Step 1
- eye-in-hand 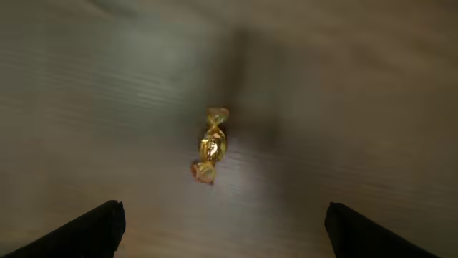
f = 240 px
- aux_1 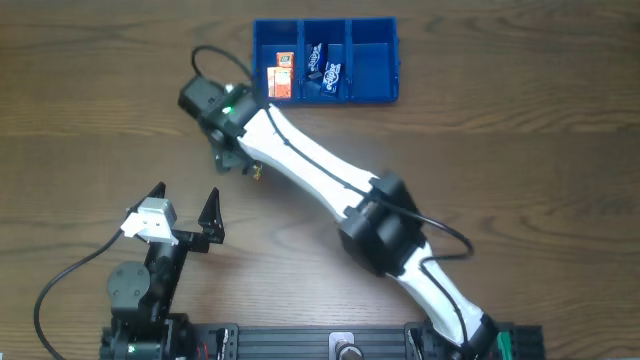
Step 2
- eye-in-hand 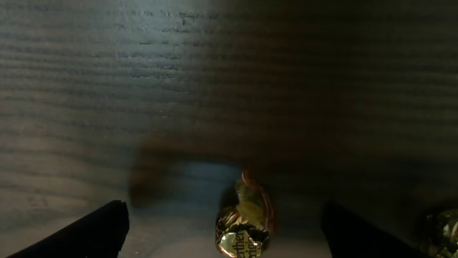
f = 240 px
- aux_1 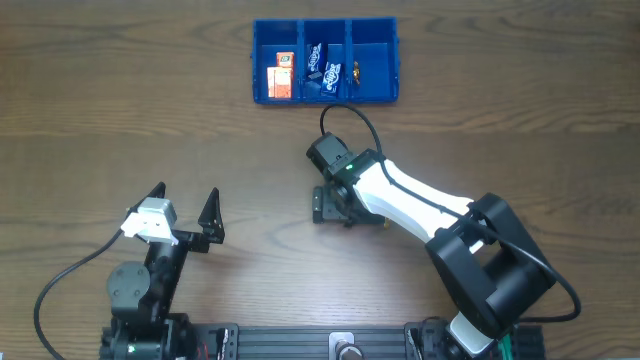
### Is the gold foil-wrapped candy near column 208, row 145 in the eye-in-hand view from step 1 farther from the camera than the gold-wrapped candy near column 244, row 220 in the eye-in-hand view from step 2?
yes

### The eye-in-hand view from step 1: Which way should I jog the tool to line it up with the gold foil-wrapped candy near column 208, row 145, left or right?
left

